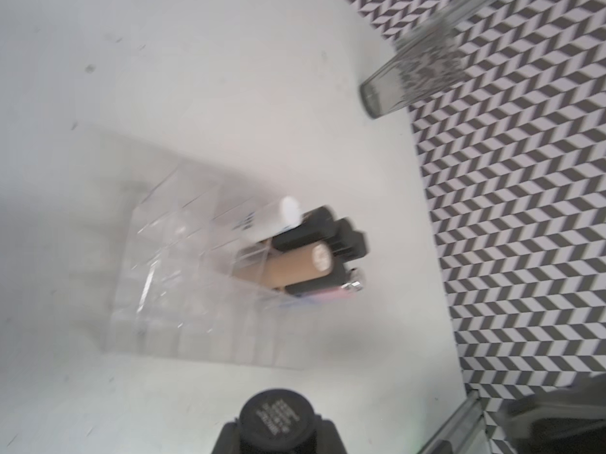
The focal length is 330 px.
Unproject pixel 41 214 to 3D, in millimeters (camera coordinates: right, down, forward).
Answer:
(-160, -7, 183)

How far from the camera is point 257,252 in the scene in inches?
9.67

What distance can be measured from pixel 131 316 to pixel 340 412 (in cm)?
25.6

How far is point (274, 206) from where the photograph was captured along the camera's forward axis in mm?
217

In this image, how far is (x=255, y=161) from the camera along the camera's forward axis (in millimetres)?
351

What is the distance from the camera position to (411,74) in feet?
1.683

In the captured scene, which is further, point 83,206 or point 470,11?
point 470,11

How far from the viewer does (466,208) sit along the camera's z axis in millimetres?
712

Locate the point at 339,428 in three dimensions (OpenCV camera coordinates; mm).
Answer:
(38, 206, 351)

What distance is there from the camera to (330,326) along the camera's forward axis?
384mm

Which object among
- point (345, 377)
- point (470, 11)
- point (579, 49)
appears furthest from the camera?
point (470, 11)

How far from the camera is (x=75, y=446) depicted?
166 millimetres

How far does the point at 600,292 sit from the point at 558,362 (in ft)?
0.425

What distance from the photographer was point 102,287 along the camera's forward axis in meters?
0.200

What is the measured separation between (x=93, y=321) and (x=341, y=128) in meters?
0.435

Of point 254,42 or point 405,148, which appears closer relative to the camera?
point 254,42

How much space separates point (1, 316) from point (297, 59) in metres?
0.438

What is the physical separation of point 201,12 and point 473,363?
2.385 ft

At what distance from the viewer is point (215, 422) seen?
237mm

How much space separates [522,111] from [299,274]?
639 millimetres

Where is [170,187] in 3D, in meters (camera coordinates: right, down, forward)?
(-0.109, -0.029, 0.259)

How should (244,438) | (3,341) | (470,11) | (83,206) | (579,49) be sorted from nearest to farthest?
(244,438), (3,341), (83,206), (579,49), (470,11)

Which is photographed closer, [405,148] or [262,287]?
[262,287]
